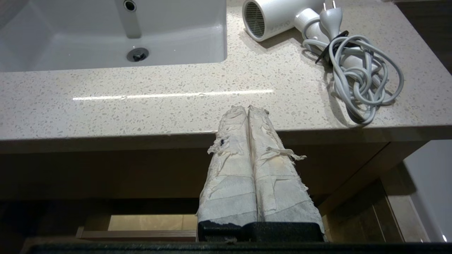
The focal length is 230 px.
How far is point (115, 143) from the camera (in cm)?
30.7
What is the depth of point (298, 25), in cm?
36.5
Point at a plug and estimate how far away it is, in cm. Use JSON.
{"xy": [332, 14], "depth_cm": 31.7}
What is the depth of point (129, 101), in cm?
32.6
